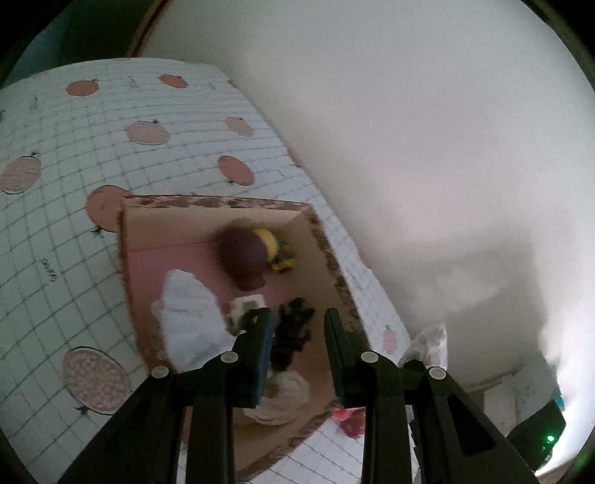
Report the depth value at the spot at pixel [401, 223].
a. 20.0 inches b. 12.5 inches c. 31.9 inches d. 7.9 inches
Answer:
a
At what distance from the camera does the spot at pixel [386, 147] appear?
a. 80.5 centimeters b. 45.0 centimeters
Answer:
b
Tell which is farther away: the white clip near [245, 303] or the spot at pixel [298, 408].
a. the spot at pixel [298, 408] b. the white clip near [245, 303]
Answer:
b
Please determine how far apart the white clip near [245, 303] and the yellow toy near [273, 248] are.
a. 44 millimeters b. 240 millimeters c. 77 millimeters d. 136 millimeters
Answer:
c
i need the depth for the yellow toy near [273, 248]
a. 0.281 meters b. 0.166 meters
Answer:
a
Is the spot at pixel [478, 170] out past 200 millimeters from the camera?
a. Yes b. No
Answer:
a
